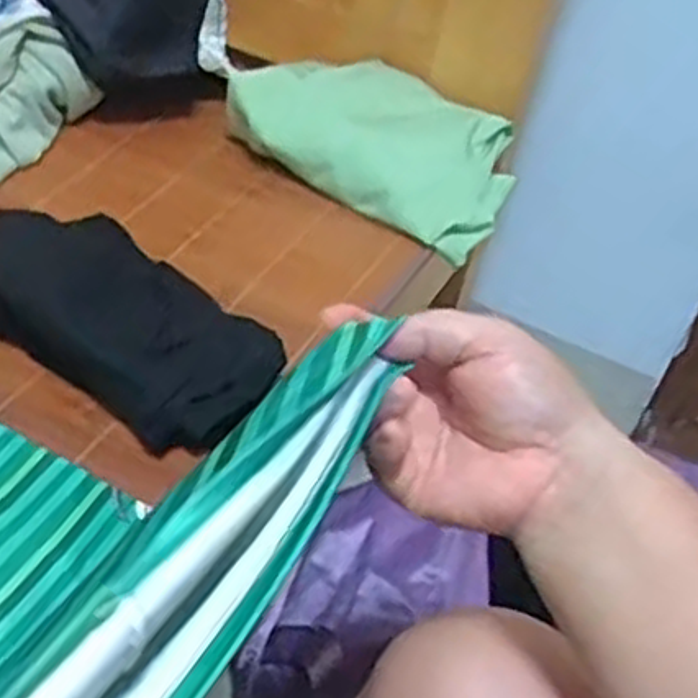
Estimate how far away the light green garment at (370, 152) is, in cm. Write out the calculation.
Edges: (230, 74), (496, 221)
Actual size ≈ 23.2 cm
Size in the image = √((496 − 230)² + (221 − 74)²) = 304 px
Focal length ≈ 1060 px
Distance from the camera = focal length × actual size / size in the image = 1060 × 23.2 / 304 = 80.9 cm
